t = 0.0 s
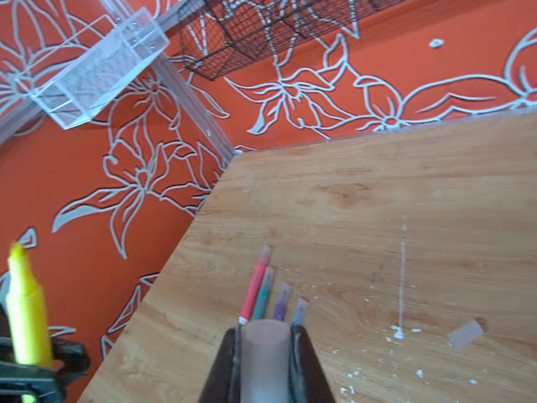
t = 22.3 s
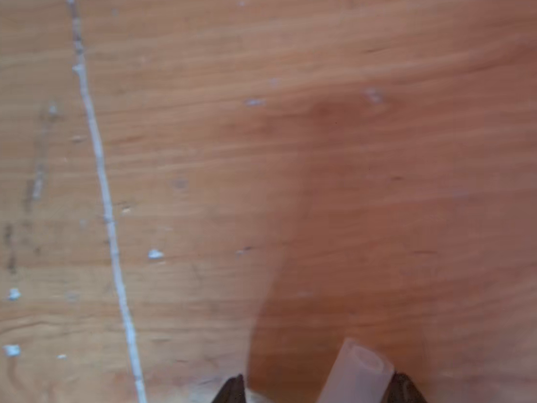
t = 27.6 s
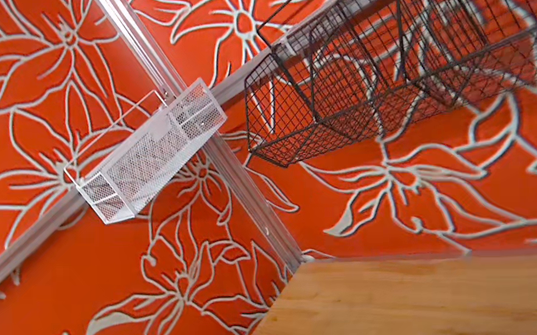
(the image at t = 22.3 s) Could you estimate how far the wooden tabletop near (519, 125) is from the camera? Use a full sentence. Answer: Looking through the camera, the wooden tabletop near (519, 125) is about 0.083 m away.
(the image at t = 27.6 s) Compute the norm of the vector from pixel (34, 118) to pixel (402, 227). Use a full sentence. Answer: Taking depth into account, pixel (34, 118) and pixel (402, 227) are 0.662 m apart.
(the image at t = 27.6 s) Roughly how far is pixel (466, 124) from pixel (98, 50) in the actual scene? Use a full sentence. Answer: Pixel (466, 124) and pixel (98, 50) are 0.615 m apart.
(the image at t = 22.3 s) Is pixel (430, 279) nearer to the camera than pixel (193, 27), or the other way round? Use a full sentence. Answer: Between pixel (193, 27) and pixel (430, 279), the one that comes first in depth is pixel (430, 279).
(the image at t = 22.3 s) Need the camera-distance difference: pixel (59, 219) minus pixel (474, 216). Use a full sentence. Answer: Depth-wise, pixel (59, 219) exceeds pixel (474, 216) by 0.038 m.
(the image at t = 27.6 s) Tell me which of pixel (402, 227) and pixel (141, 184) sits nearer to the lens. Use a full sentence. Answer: Between pixel (402, 227) and pixel (141, 184), the one closer to the camera is pixel (141, 184).
